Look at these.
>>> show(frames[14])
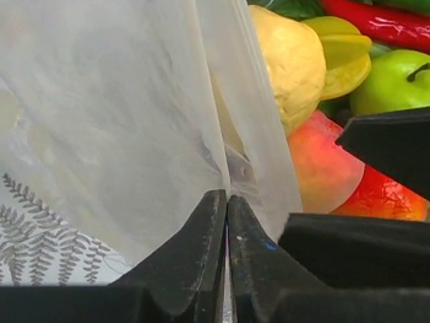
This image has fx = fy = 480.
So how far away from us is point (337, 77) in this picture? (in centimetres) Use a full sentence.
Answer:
From where the picture was taken, point (337, 77) is about 32.7 centimeters away.
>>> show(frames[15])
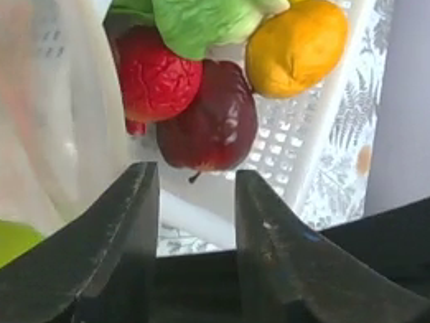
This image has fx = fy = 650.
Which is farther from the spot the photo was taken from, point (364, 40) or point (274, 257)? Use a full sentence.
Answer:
In terms of distance to the camera, between point (364, 40) and point (274, 257) the larger belongs to point (364, 40).
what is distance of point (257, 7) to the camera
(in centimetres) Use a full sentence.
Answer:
By my estimate, point (257, 7) is 44.3 centimeters from the camera.
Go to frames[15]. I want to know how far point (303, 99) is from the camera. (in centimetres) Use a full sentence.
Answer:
The depth of point (303, 99) is 51.7 centimeters.
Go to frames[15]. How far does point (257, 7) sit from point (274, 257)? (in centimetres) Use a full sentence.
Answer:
The direct distance between point (274, 257) and point (257, 7) works out to 37.2 centimeters.
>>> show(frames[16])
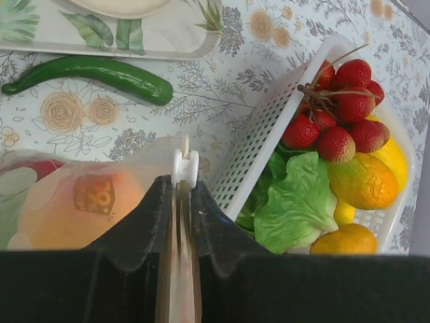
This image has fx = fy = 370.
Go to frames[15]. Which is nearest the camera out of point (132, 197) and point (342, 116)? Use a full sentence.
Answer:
Looking at point (132, 197) and point (342, 116), the camera sits closer to point (132, 197).
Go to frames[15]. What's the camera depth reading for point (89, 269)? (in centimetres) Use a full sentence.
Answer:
From where the picture was taken, point (89, 269) is about 8.6 centimeters away.
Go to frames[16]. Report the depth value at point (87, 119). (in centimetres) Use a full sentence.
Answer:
The scene depth at point (87, 119) is 35.2 centimeters.
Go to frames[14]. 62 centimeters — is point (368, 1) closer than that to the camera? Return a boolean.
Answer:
True
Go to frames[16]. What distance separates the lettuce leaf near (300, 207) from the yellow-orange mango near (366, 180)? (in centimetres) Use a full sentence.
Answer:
The 3D distance between the lettuce leaf near (300, 207) and the yellow-orange mango near (366, 180) comes to 8.8 centimeters.
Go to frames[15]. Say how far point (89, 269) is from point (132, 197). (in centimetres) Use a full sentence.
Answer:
The distance separating point (89, 269) and point (132, 197) is roughly 3.5 centimeters.
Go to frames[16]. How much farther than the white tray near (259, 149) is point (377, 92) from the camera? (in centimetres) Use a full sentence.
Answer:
Compared with the white tray near (259, 149), point (377, 92) is farther from the lens by 5.6 centimeters.
